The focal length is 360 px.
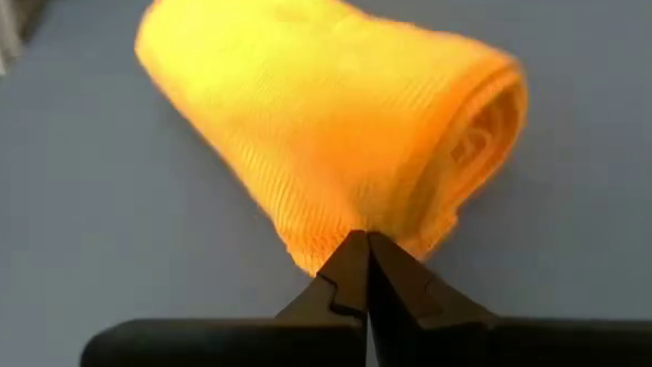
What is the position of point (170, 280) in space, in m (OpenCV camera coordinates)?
(-0.063, 0.039, 0.142)

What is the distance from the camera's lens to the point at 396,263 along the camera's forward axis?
81 mm

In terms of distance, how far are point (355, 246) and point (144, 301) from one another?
0.321ft

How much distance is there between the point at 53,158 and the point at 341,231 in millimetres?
192

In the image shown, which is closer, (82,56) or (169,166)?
(169,166)

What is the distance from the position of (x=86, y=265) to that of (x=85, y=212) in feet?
0.11

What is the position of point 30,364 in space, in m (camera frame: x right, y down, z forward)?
(-0.113, 0.069, 0.134)

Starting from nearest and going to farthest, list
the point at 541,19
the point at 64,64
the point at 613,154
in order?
the point at 613,154
the point at 541,19
the point at 64,64

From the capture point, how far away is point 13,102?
0.25m

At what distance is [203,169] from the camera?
0.18 metres

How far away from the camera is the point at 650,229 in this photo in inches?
4.58

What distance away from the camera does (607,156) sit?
0.444ft

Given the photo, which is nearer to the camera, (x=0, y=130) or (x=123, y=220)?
(x=123, y=220)

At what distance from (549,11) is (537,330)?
8.57 inches

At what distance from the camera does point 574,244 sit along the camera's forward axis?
12.0cm

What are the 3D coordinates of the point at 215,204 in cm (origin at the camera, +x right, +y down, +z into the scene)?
(-5.0, 1.0, 16.2)

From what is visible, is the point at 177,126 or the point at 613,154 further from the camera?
the point at 177,126

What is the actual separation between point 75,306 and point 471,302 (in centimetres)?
15.6

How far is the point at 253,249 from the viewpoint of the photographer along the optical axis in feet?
0.47

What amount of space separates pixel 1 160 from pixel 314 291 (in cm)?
24.8

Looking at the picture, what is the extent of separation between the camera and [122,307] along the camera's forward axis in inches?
5.50

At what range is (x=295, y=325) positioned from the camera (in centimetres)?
3.5

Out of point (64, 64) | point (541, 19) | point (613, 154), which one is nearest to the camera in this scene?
point (613, 154)
